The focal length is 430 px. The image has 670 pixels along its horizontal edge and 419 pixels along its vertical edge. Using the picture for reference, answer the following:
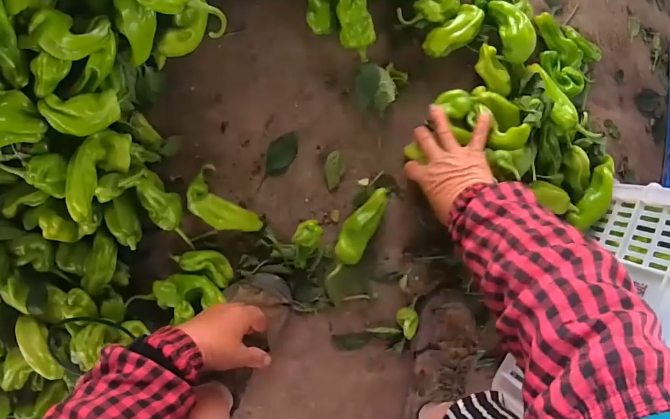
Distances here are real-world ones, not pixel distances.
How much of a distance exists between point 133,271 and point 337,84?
355mm

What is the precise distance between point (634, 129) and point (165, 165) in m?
0.78

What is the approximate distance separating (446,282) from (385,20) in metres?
0.36

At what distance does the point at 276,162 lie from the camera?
53.5 cm

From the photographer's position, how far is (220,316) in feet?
1.31

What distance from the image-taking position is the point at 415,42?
0.56 meters

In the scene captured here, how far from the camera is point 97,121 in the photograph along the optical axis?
391 mm

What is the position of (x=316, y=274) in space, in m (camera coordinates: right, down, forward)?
(-0.025, 0.084, 0.552)

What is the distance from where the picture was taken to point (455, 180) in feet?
1.47

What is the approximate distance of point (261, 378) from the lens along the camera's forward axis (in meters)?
0.56

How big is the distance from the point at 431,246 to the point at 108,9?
0.50 metres

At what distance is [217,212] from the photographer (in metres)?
0.49

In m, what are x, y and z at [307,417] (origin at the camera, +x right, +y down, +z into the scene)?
(-0.044, 0.303, 0.571)

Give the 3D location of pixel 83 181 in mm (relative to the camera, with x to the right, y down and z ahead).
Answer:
(-256, -30, 378)

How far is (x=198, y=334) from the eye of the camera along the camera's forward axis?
36.1cm

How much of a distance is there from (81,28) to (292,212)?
34.1 cm

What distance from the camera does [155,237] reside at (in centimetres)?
51.5
